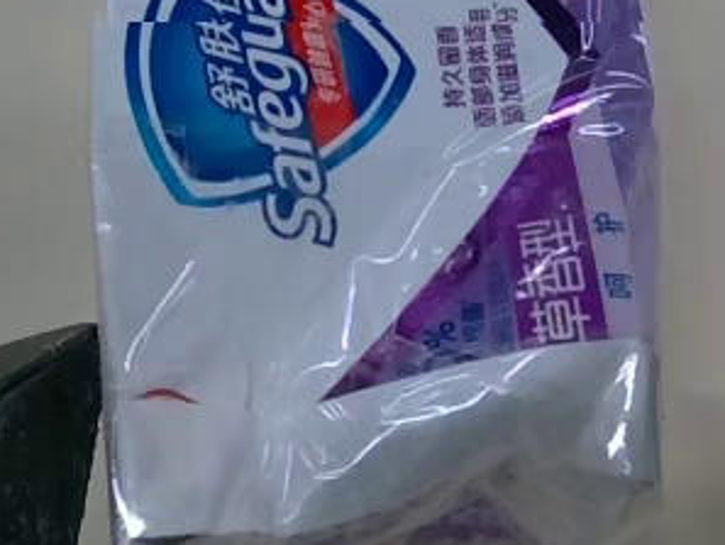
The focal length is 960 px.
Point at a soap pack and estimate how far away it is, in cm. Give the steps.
Position in the image: (367, 186)
Opposite edges: (93, 153), (655, 148)
Apparent size = √((655 − 93)² + (153 − 148)²) = 562 px
Real size ≈ 5.8 cm
Depth = focal length × real size / apparent size = 960 × 5.8 / 562 = 9.9 cm
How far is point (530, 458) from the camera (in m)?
0.091
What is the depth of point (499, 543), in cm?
9.7
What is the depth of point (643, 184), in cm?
9.9
